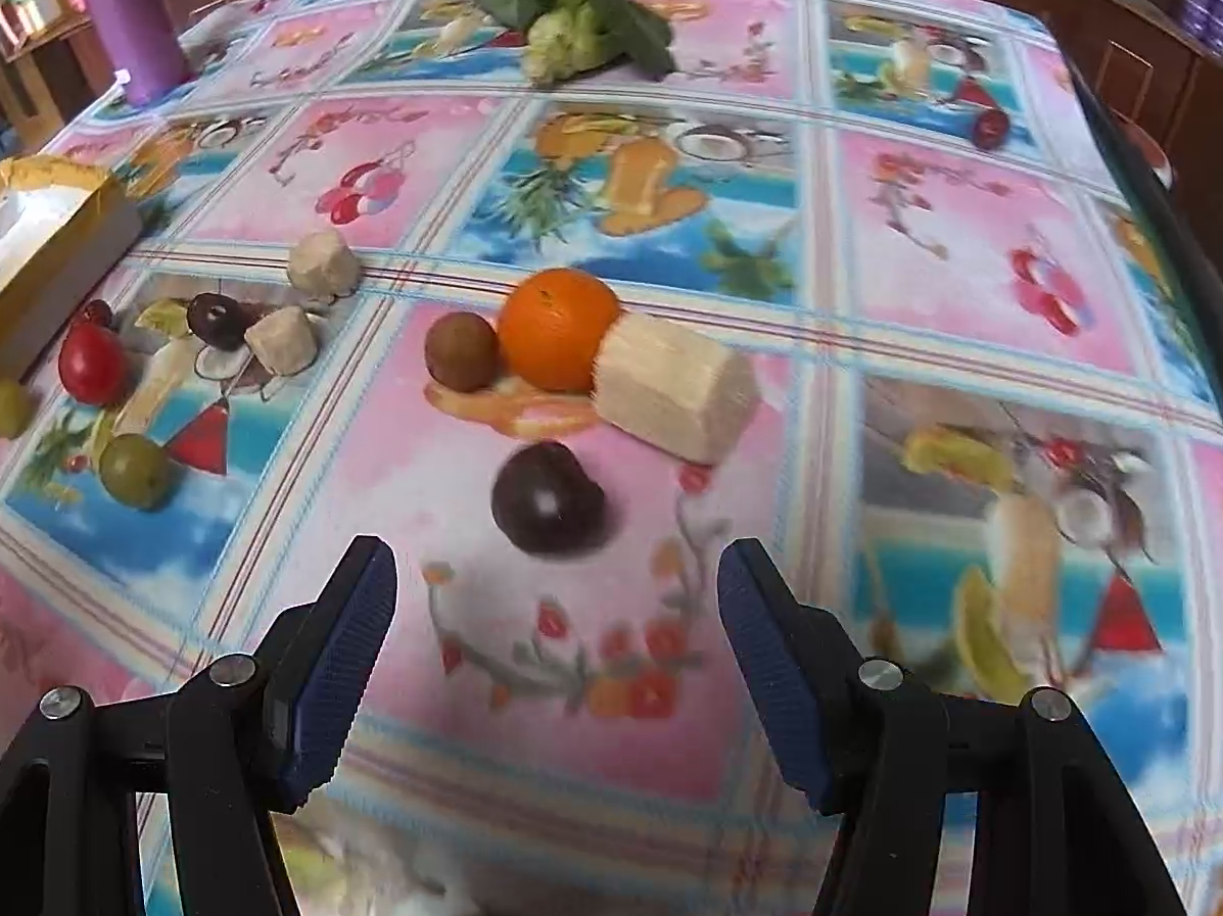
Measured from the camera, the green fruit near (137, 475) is 160 millimetres away.
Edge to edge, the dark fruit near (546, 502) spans 24 millimetres.
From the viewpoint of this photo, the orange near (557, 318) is 163 millimetres away.
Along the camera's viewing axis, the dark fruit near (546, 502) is 140 millimetres out.
